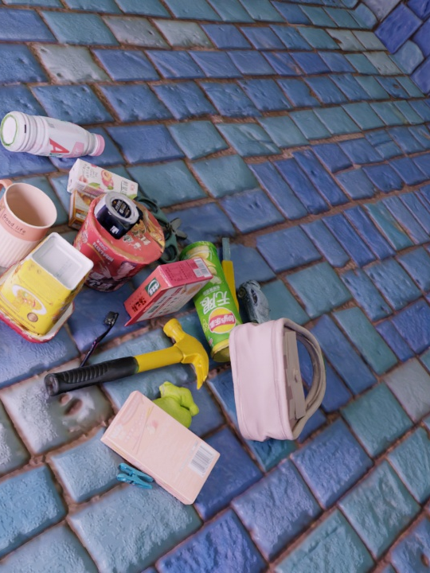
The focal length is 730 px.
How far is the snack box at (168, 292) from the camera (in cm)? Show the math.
Opposite edges: (129, 325), (199, 258)
True size parallel to the image plane ~ 15.7 cm
Size in the image = sqrt((199 - 129)**2 + (325 - 258)**2) = 97 px
Distance from the camera = focal length * true size / size in the image = 730 * 15.7 / 97 = 118.2 cm
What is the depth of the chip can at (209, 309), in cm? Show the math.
Opposite edges: (194, 242), (228, 361)
True size parallel to the image plane ~ 21.7 cm
Size in the image = sqrt((228 - 194)**2 + (361 - 242)**2) = 124 px
Distance from the camera = focal length * true size / size in the image = 730 * 21.7 / 124 = 127.8 cm
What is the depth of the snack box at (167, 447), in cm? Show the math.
Opposite edges: (115, 415), (205, 482)
True size parallel to the image plane ~ 15.9 cm
Size in the image = sqrt((205 - 115)**2 + (482 - 415)**2) = 112 px
Distance from the camera = focal length * true size / size in the image = 730 * 15.9 / 112 = 103.6 cm
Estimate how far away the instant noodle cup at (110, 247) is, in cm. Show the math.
Opposite edges: (110, 192), (110, 292)
True size parallel to the image plane ~ 16.2 cm
Size in the image = 292 - 192 = 100 px
Distance from the camera = focal length * true size / size in the image = 730 * 16.2 / 100 = 118.3 cm
